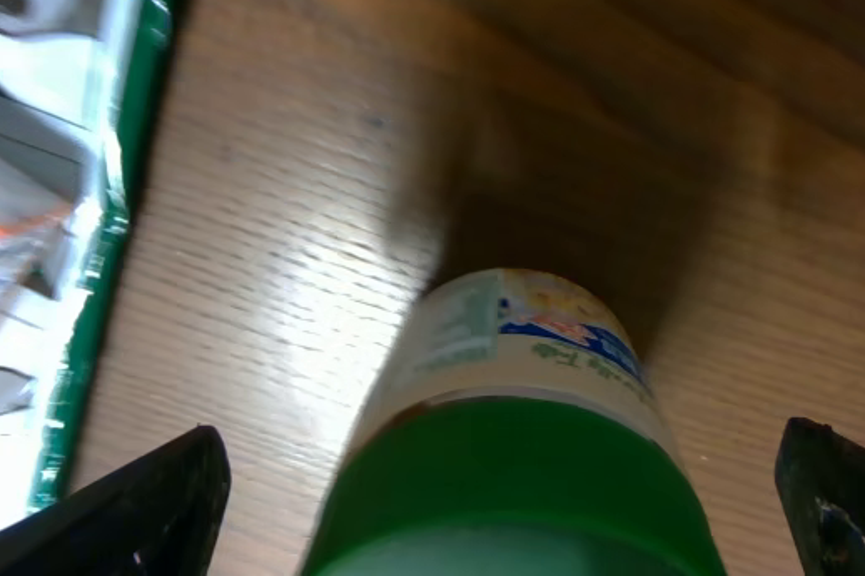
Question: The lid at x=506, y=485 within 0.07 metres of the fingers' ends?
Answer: Yep.

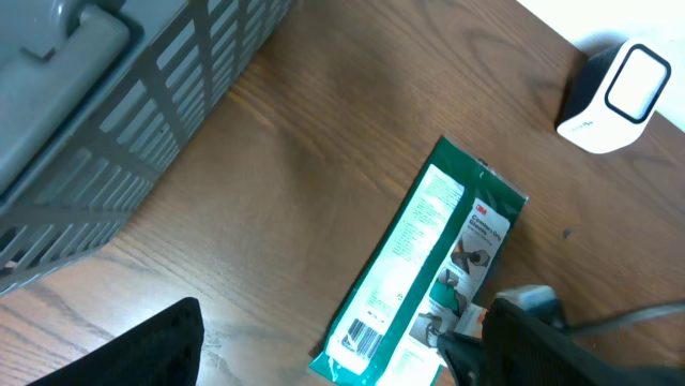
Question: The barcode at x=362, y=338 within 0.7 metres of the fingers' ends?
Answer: Yep.

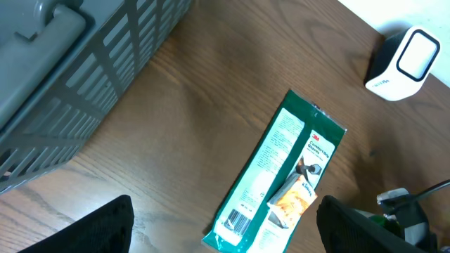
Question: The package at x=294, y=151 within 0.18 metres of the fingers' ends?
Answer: Nope.

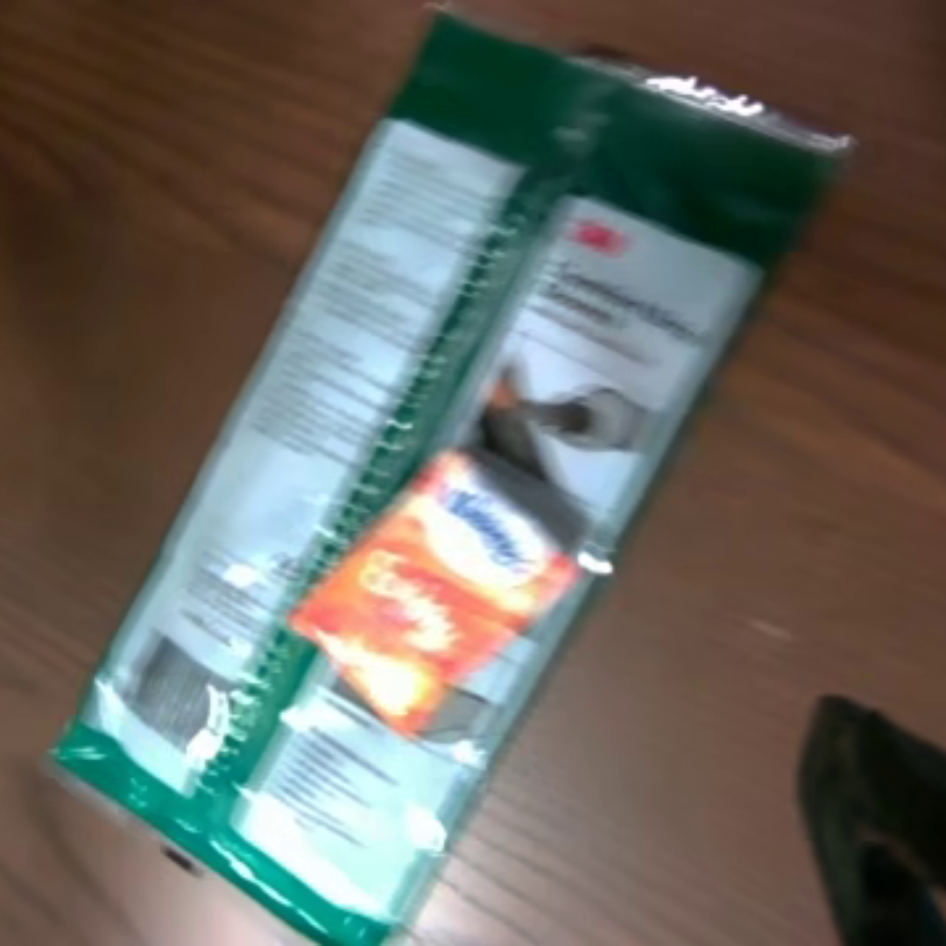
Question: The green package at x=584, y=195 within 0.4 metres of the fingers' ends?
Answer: Yep.

